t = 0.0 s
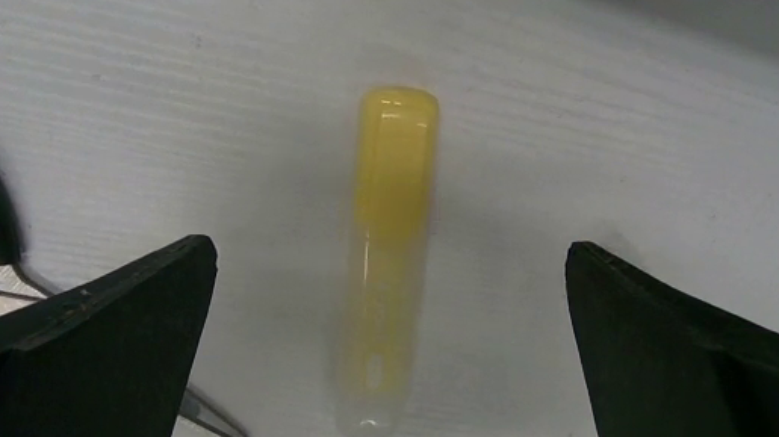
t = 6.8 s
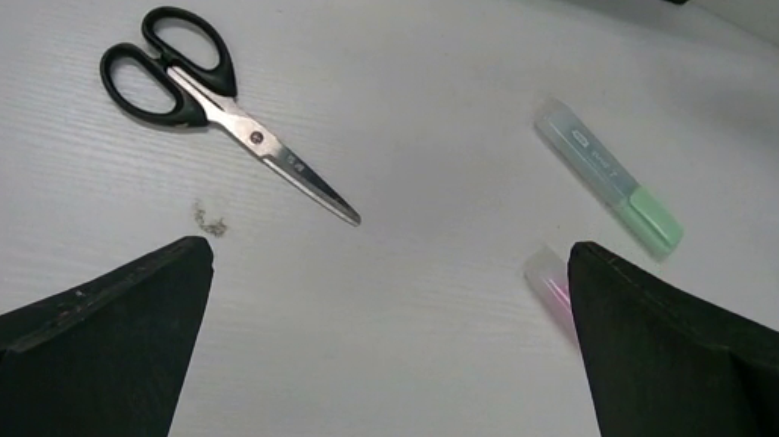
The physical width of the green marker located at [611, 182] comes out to 2.4 cm.
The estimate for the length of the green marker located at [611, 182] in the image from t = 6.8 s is 11.6 cm.
